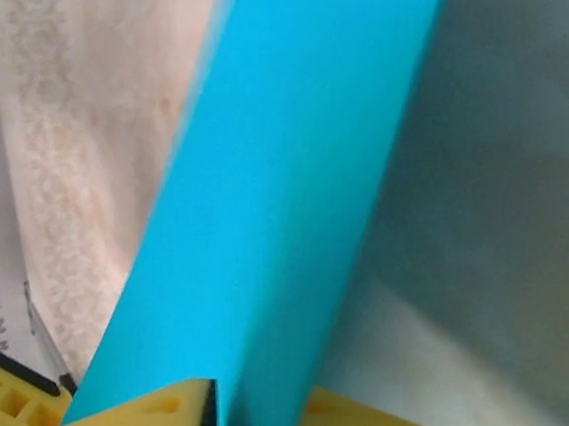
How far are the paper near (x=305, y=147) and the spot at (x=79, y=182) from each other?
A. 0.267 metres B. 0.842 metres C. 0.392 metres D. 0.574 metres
A
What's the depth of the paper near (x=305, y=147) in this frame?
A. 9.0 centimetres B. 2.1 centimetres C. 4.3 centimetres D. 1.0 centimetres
A
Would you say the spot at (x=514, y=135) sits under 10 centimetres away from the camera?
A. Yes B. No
A
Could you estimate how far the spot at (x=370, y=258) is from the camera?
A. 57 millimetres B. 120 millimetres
B
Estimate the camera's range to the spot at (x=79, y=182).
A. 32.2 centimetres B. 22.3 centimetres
A
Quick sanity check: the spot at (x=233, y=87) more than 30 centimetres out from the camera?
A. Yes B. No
B
